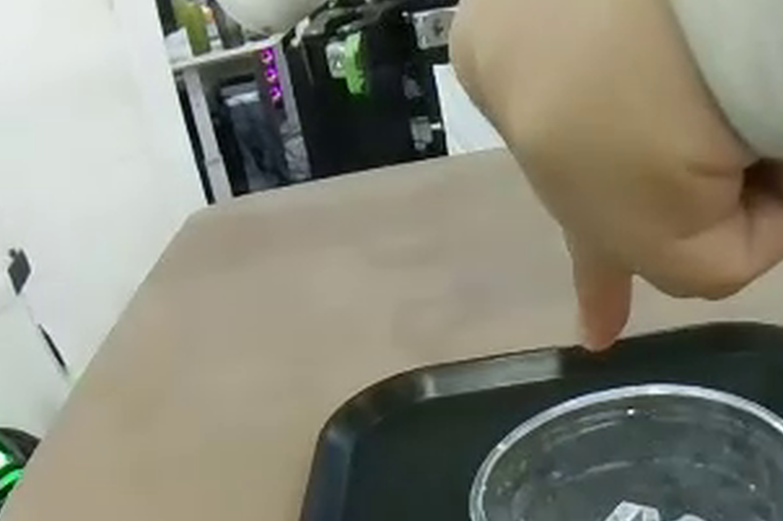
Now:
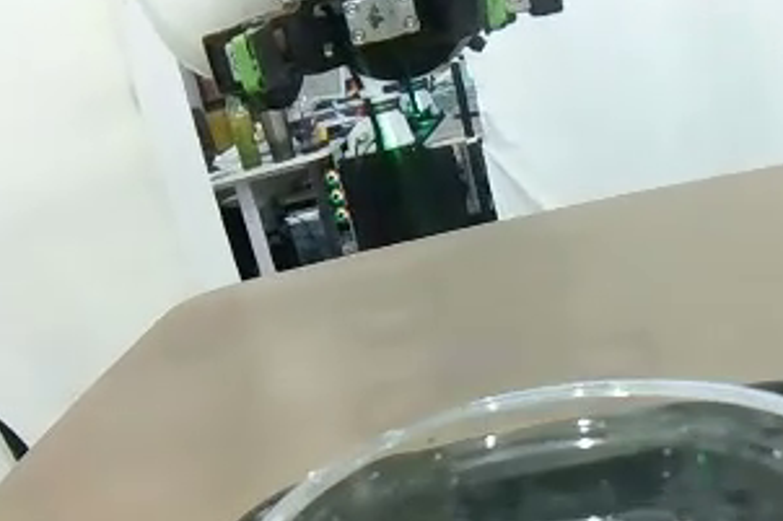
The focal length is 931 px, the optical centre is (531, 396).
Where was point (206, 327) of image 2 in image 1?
[230, 237]
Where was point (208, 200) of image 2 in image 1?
[173, 94]
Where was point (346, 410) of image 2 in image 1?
[385, 323]
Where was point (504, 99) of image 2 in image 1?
hidden
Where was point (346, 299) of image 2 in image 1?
[358, 219]
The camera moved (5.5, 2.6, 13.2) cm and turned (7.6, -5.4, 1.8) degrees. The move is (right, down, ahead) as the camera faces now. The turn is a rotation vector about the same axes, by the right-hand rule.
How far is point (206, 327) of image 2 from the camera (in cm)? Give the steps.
Same point in image 1: (230, 237)
Lens distortion: too large to triangulate
Depth: about 65.6 cm
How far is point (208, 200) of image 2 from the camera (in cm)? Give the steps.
Same point in image 1: (173, 94)
Lens distortion: too large to triangulate
Depth: about 167.5 cm
